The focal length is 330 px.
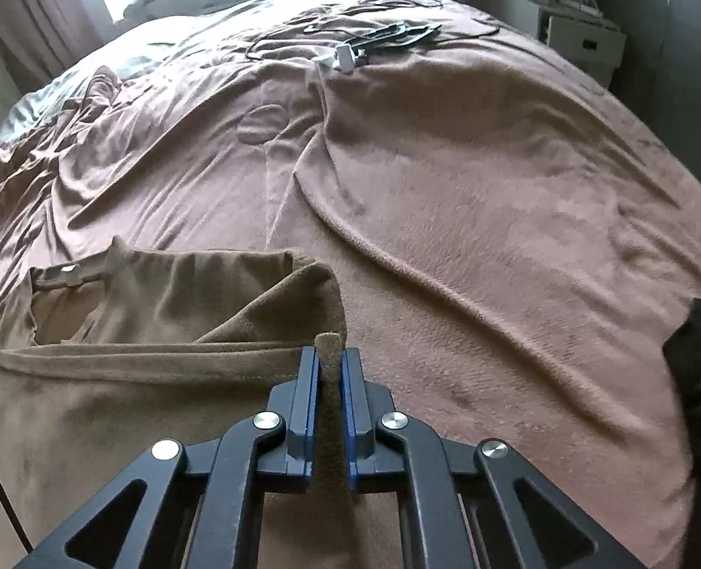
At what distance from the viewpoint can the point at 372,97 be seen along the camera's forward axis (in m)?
0.296

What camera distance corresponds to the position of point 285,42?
1.389 ft

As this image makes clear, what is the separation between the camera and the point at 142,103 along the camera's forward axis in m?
0.377

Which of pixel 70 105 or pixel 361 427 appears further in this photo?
pixel 70 105

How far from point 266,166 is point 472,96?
205 mm

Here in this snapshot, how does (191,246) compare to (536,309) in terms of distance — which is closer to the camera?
(536,309)

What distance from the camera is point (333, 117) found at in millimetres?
296

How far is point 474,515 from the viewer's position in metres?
0.063

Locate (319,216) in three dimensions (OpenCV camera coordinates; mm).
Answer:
(-23, -50, 245)

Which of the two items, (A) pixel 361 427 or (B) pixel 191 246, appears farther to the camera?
(B) pixel 191 246

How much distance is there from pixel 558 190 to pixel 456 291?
13.5cm

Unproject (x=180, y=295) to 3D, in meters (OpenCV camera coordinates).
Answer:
(-0.118, 0.008, 0.217)

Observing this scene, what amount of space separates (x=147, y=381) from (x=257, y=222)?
0.471 ft

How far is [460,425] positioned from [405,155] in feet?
0.681

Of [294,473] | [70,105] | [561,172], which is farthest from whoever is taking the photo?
[70,105]

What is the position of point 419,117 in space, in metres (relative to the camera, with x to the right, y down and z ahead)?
(0.065, -0.152, 0.281)

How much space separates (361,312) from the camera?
0.202m

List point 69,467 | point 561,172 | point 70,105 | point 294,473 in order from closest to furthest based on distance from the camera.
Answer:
point 294,473 → point 69,467 → point 561,172 → point 70,105

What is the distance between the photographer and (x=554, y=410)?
0.155 metres

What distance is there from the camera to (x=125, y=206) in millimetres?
307

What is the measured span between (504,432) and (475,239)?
124 millimetres

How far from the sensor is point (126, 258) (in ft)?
0.770

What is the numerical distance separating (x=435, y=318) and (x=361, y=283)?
0.050 meters
